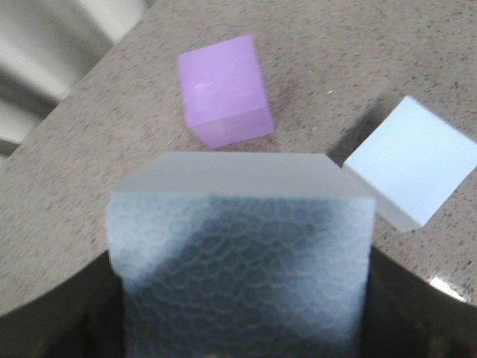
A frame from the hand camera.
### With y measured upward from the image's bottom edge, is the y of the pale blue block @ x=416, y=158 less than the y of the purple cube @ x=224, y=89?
yes

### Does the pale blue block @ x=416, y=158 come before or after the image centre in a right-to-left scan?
before

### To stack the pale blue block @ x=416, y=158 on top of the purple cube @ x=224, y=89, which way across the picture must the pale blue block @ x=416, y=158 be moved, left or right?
left

